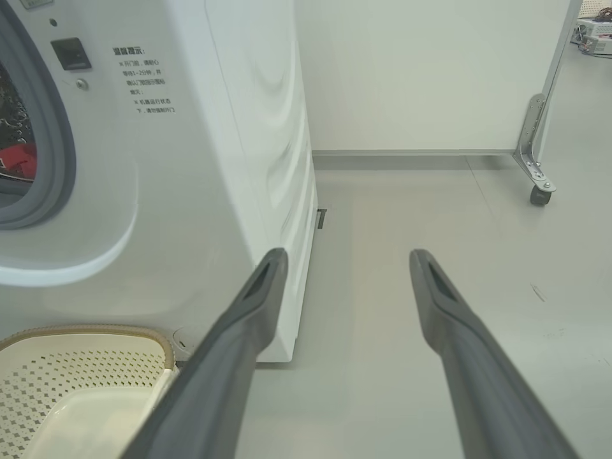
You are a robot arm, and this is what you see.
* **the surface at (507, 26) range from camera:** 23.4 inches
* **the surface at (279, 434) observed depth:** 16.3 inches
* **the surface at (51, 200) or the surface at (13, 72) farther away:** The surface at (51, 200)
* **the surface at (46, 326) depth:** 17.7 inches
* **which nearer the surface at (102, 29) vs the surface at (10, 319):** The surface at (102, 29)
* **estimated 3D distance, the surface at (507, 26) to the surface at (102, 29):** 28.7 inches
